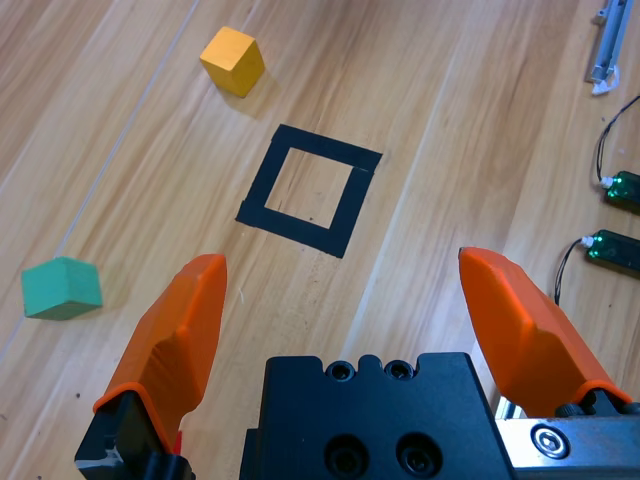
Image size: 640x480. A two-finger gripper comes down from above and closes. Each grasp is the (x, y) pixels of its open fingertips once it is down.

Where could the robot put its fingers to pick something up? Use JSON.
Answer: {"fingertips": [[199, 79], [276, 57]]}

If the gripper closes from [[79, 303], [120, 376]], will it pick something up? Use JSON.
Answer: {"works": false, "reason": "finger_hits_object"}

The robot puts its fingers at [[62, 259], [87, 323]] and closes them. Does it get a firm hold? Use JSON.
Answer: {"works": true}

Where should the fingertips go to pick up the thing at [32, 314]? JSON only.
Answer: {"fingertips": [[74, 252], [75, 331]]}

